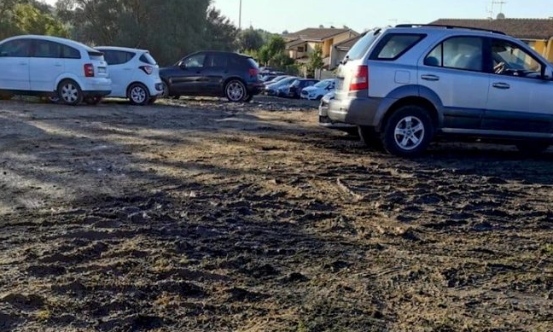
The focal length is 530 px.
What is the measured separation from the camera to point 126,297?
3175 millimetres

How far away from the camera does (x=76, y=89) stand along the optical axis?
1365 centimetres

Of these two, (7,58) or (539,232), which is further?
(7,58)

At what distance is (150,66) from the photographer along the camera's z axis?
51.1 feet

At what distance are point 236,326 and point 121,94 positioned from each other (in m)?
13.7

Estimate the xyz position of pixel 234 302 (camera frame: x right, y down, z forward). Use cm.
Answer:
(-25, 82, 316)

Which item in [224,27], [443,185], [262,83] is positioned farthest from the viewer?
[224,27]

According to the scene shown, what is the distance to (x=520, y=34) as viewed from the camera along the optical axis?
40.6 m

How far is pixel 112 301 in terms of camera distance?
3.11 m

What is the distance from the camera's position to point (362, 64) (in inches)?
299

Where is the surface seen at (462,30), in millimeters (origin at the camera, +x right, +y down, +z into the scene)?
(2793, -2032, 7909)

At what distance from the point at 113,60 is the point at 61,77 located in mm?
2295

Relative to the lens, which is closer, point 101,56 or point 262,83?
point 101,56

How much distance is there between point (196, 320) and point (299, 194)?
2.71 meters

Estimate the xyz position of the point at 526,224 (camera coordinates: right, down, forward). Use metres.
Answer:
(2.30, 0.53, 4.82)

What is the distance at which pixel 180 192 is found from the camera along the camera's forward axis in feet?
17.9

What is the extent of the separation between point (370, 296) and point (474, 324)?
62 centimetres

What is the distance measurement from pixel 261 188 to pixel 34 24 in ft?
92.7

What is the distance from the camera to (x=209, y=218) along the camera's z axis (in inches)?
182

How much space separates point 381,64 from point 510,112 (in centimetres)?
212

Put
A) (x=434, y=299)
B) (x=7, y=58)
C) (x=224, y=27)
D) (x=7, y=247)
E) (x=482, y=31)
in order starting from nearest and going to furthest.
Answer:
(x=434, y=299) < (x=7, y=247) < (x=482, y=31) < (x=7, y=58) < (x=224, y=27)

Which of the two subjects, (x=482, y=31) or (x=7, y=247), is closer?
(x=7, y=247)

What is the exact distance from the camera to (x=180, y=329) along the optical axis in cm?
286
